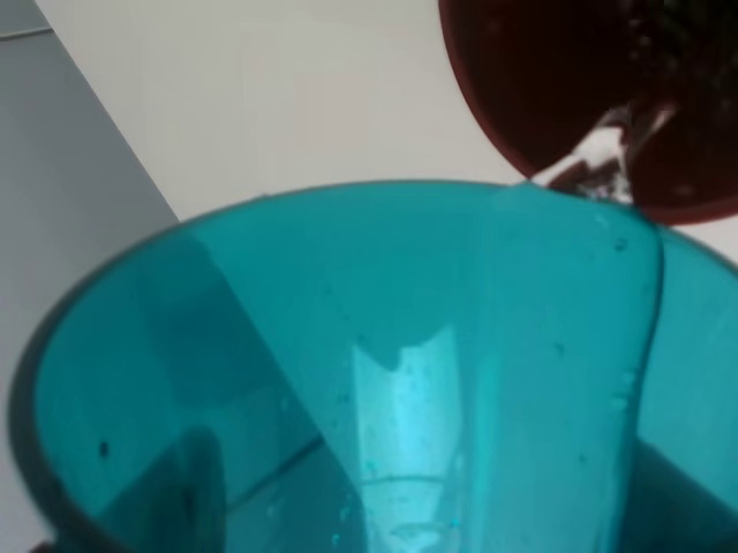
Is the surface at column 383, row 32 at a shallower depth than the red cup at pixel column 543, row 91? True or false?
false
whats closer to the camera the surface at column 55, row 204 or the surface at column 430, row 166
The surface at column 430, row 166 is closer.
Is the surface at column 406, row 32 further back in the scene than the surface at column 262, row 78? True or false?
false
